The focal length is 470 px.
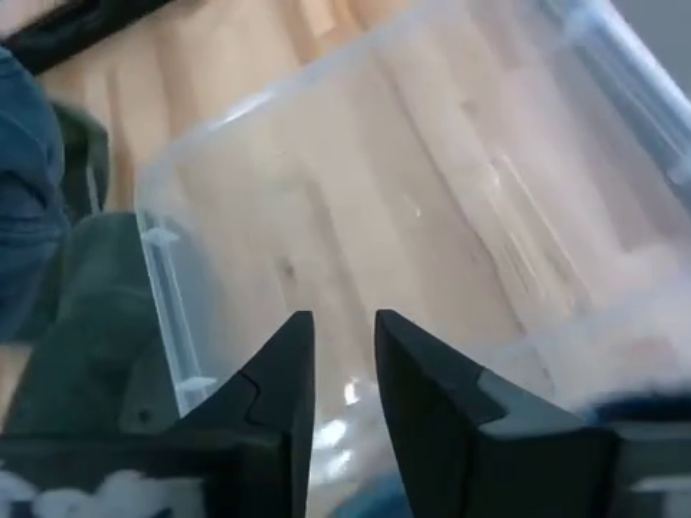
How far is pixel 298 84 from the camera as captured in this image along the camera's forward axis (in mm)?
446

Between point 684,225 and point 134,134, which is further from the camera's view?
point 134,134

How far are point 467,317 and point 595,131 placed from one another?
6.67 inches

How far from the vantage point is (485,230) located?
358 millimetres

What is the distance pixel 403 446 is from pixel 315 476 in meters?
0.275

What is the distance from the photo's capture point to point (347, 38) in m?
0.448

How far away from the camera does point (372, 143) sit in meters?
0.406

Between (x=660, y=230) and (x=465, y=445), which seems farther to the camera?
(x=660, y=230)

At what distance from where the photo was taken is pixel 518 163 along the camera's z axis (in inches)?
14.48

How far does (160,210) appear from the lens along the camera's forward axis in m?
0.441

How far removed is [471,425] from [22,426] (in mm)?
384

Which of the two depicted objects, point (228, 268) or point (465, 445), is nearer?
point (465, 445)

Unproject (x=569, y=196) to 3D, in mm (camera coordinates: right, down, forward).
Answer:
(161, -45, 351)

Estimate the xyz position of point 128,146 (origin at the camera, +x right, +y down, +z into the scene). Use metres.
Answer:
(-0.231, -0.120, 0.478)

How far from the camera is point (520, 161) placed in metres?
0.368

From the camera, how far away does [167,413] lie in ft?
0.981

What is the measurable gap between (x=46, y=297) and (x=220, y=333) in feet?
0.618

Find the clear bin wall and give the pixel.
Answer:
(426, 187)
